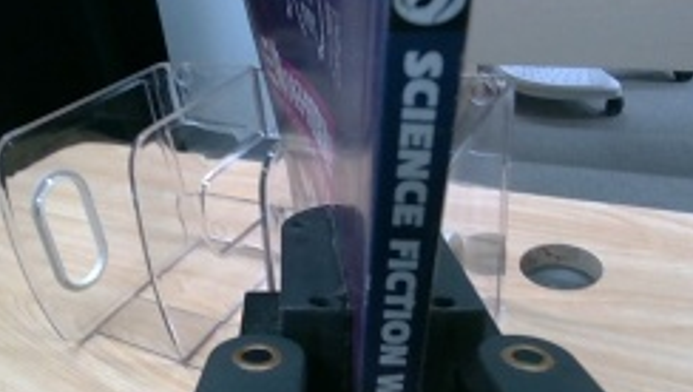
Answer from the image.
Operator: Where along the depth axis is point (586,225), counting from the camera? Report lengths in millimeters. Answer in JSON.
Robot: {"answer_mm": 442}
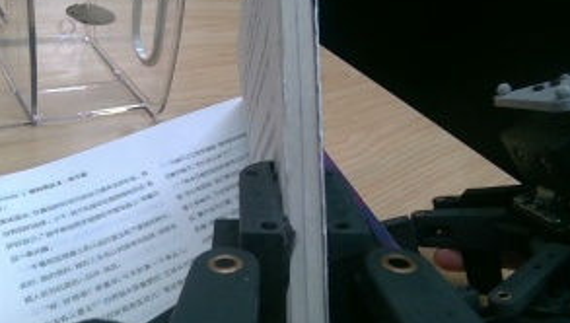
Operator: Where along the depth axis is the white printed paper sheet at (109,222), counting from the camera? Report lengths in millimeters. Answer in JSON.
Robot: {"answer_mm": 201}
